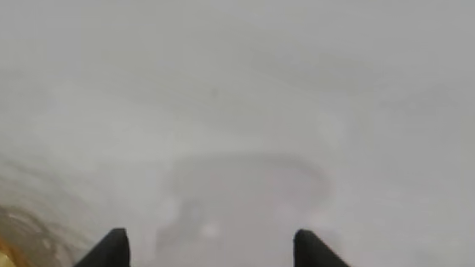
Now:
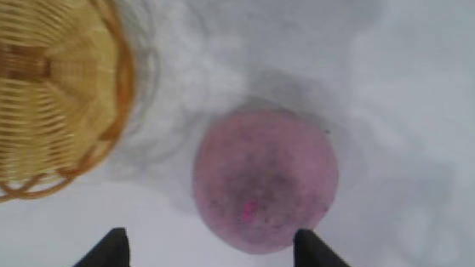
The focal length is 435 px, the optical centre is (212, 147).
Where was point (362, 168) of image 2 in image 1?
out of view
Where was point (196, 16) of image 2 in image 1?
out of view
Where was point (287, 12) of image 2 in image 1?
out of view
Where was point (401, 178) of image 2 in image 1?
out of view
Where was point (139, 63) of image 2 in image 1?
out of view
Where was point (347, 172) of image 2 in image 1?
out of view
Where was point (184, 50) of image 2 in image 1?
out of view
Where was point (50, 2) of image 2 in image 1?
out of view
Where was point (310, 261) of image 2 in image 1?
on the gripper
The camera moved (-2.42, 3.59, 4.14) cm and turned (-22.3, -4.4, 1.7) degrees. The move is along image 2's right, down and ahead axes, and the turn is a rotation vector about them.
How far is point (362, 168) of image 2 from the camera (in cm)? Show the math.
Match in image 1: out of view, so can't triangulate
Depth by eye ~ 22.6 cm
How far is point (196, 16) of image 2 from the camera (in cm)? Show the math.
Match in image 1: out of view, so can't triangulate
Depth by eye ~ 22.4 cm
